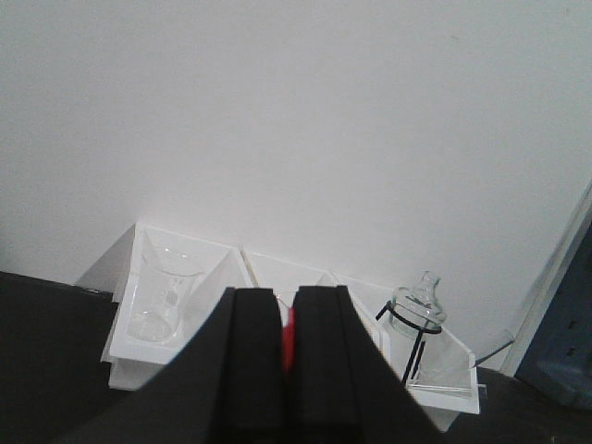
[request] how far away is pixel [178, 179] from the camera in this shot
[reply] roughly 25.4 in
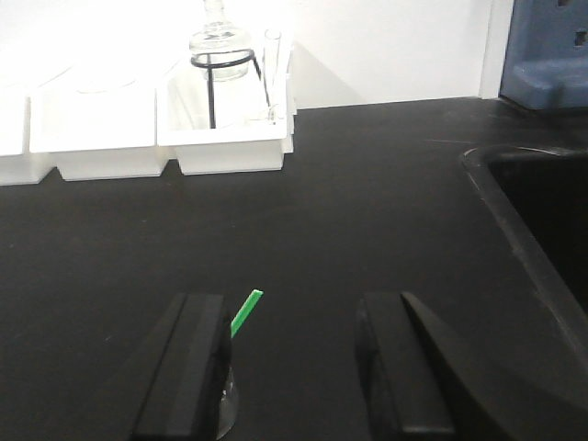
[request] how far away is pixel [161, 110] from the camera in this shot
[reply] roughly 21.5 in
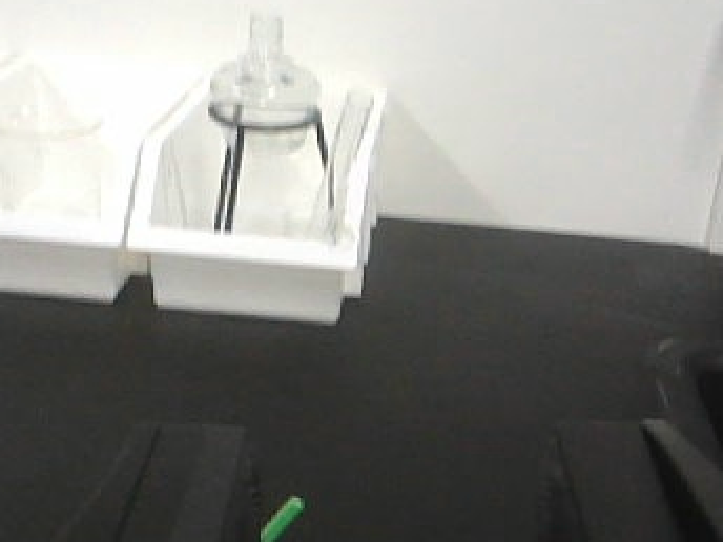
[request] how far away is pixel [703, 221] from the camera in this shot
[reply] roughly 35.3 in
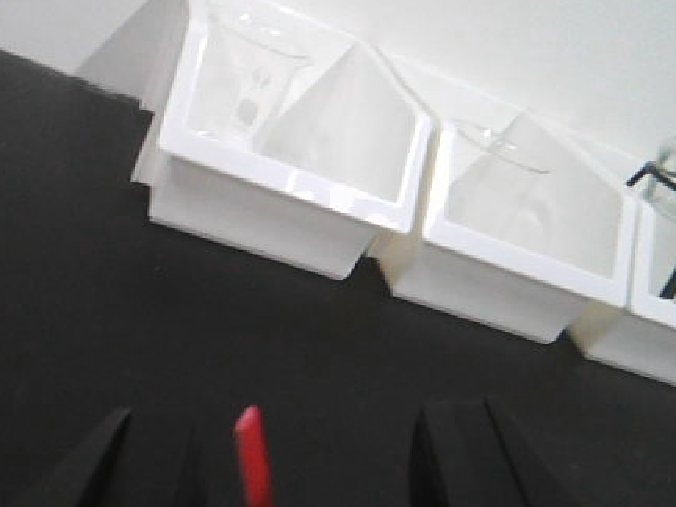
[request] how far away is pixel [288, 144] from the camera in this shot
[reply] roughly 23.7 in
